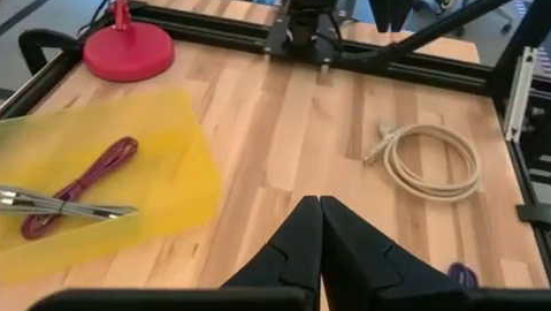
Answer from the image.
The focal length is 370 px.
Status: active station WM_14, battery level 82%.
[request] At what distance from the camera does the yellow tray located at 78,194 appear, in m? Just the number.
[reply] 0.455
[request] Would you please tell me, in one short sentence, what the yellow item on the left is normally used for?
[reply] It is normally used for holding or carrying things.
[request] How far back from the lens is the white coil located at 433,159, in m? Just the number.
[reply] 0.549
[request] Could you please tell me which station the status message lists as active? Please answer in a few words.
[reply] Station WM_14
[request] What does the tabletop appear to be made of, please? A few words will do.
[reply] Light-coloured wood
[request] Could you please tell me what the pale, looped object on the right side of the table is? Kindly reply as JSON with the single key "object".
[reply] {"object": "coiled cable"}
